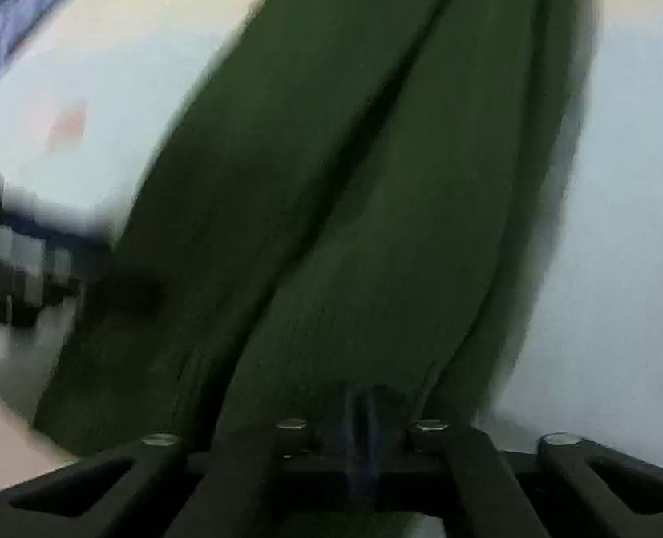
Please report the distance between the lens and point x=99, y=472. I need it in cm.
8.1
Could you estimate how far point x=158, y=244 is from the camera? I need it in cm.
24.3
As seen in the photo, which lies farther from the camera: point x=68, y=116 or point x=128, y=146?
point x=68, y=116
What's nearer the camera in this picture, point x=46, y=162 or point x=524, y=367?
point x=524, y=367
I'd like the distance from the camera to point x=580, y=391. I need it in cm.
16.5
